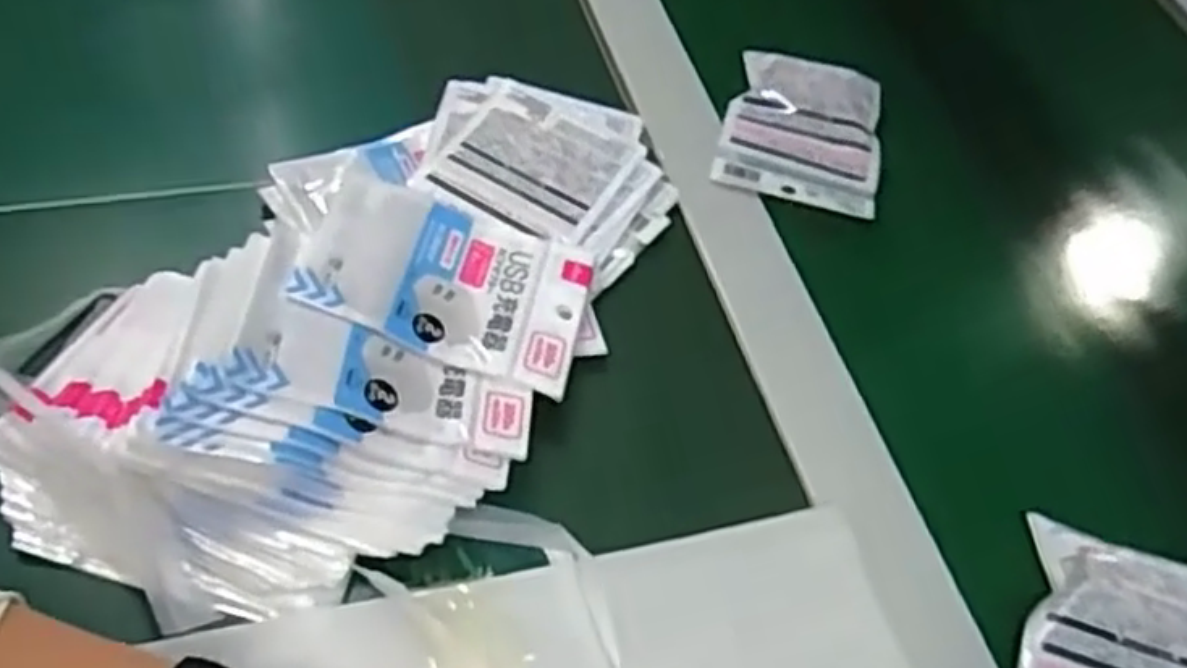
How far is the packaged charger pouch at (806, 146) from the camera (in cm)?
67.3
